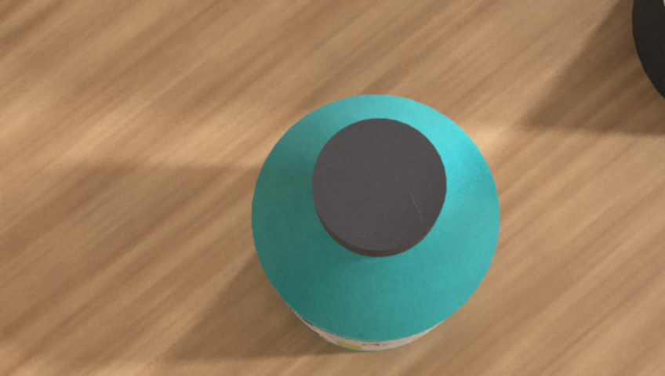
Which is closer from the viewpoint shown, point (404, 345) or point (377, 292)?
point (377, 292)

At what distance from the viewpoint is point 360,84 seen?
40.2 centimetres

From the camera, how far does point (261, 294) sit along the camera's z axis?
38.9 cm

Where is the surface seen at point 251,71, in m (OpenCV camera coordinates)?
(-0.030, -0.043, 0.404)

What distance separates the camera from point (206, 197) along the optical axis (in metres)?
0.396

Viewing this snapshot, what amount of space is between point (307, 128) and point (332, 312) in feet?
0.158

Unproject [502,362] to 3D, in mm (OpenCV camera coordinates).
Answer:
(59, 61, 383)

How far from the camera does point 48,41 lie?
40.7cm

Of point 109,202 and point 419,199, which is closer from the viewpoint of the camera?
point 419,199

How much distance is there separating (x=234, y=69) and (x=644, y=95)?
15.0cm

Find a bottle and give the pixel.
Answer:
(375,220)

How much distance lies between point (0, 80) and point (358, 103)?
17.6 cm

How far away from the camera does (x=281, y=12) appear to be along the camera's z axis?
0.408 m

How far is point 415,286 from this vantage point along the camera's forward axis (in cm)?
26.9

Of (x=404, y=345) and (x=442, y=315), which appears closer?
(x=442, y=315)

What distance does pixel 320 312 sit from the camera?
0.279m

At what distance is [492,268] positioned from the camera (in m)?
0.389

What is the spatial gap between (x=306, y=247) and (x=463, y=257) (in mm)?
40
